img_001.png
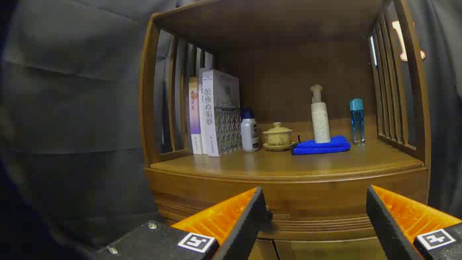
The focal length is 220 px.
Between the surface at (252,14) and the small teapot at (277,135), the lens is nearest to the surface at (252,14).
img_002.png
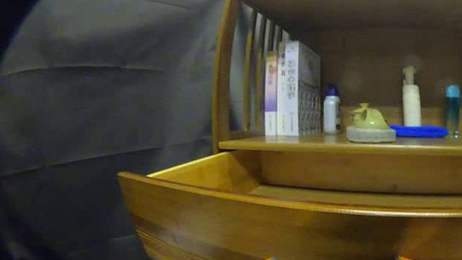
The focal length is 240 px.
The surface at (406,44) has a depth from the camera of 516 millimeters.
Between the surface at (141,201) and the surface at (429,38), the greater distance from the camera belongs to the surface at (429,38).
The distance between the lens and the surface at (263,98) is 590 millimeters.
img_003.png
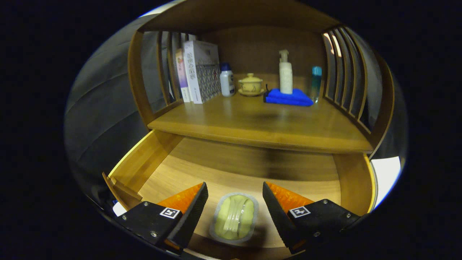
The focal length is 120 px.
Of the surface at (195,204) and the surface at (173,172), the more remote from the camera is the surface at (173,172).
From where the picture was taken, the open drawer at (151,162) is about 246 millimeters away.
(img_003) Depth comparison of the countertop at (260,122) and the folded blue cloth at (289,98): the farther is the folded blue cloth.
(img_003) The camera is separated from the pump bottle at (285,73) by 304 millimeters.
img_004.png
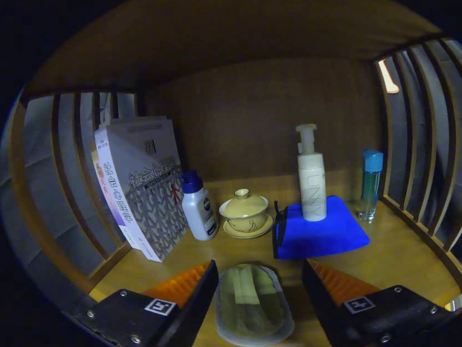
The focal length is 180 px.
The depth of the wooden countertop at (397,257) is 139 millimeters.
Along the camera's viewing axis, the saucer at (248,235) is 273 millimeters out.
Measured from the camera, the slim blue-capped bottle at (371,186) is 229 millimeters away.
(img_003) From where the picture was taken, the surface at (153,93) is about 685 millimeters away.
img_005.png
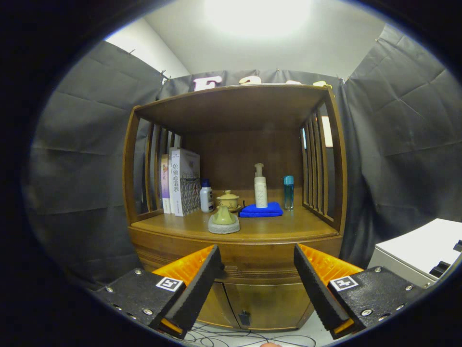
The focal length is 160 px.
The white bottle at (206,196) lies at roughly 618 millimeters from the camera.
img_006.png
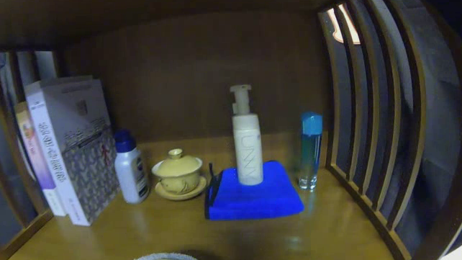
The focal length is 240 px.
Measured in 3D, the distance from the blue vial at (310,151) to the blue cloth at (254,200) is 131 millimeters.
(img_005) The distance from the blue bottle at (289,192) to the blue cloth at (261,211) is 174 millimeters.
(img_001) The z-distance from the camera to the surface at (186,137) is 599 millimeters.
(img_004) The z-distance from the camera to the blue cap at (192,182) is 278 millimeters.
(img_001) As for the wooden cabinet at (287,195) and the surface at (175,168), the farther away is the surface at (175,168).
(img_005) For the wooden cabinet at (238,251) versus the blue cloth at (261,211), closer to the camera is the wooden cabinet.
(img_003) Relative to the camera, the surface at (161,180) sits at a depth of 223 millimeters.
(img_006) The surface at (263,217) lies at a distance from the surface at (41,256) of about 325 millimeters.
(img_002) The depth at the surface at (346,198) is 392 millimeters.
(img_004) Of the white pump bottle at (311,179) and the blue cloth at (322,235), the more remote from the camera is the white pump bottle.
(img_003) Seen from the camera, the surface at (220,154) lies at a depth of 291 millimeters.
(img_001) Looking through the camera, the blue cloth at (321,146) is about 474 millimeters away.
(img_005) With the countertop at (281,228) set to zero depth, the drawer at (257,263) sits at -74 millimeters.
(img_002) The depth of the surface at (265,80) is 593 millimeters.
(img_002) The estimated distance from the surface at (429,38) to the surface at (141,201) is 776 millimeters.
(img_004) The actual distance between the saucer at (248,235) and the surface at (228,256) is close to 53 millimeters.
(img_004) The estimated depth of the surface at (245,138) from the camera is 352 millimeters.
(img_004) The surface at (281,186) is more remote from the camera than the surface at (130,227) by 129 millimeters.
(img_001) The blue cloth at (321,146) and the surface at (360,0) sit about 395 millimeters from each other.
